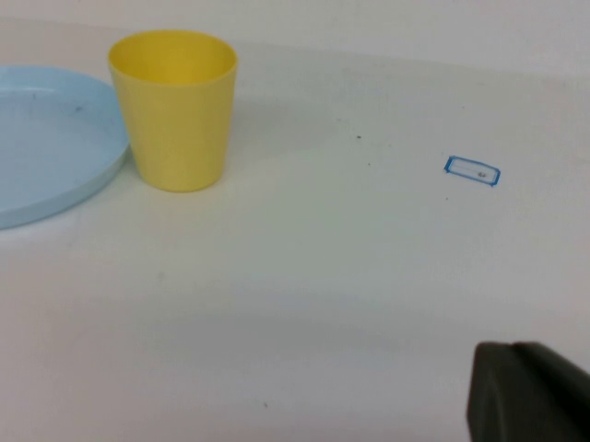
the cup est. width: 6.8 centimetres
object length the cup: 10.7 centimetres
depth order the plate vs the cup - farther: the plate
